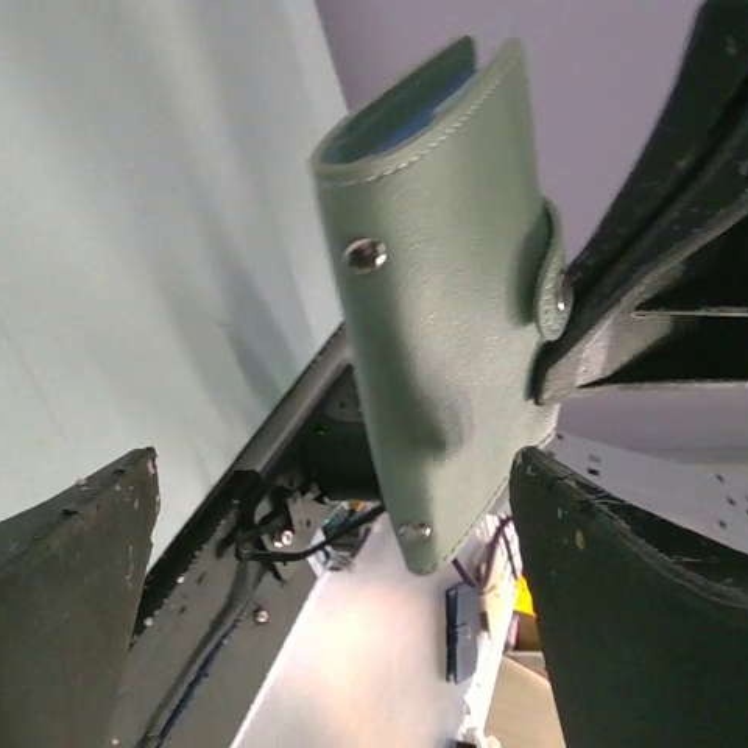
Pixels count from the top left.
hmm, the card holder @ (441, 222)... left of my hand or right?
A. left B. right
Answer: B
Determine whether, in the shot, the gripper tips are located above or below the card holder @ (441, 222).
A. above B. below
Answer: B
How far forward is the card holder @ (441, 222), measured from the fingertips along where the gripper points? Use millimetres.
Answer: 17 mm
